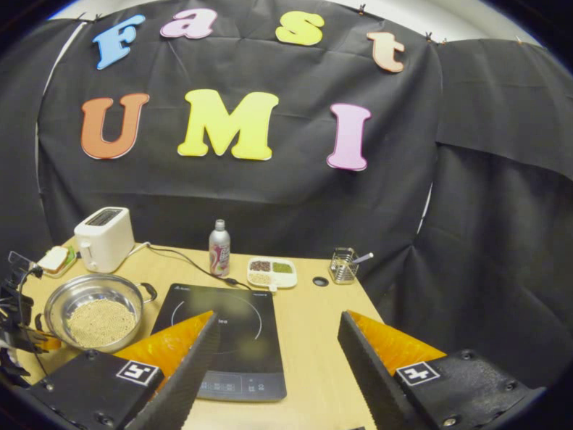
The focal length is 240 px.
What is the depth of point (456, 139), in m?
0.693
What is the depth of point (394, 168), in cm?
85.8
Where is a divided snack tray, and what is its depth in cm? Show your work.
Pixel: (264, 277)
Edge pixels: (246, 271), (296, 277)
Span in pixels = sqrt((296 - 246)^2 + (277 - 271)^2) = 50 px
Real span ≈ 16.4 cm
Distance from the camera = focal length * real span / span in pixels = 240 * 16.4 / 50 = 78.7 cm
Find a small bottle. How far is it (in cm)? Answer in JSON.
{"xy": [219, 242], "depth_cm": 66.6}
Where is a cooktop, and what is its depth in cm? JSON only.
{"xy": [244, 378], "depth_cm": 33.0}
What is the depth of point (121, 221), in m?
0.671
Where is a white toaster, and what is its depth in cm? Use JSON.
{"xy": [106, 231], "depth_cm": 56.8}
